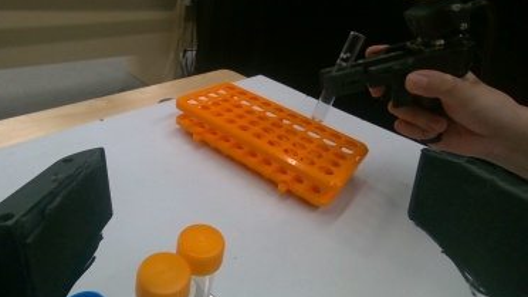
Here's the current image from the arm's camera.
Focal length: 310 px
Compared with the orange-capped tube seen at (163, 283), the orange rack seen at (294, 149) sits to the right in the photo.
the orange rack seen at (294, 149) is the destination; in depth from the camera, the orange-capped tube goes farther
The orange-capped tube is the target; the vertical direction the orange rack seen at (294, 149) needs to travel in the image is down.
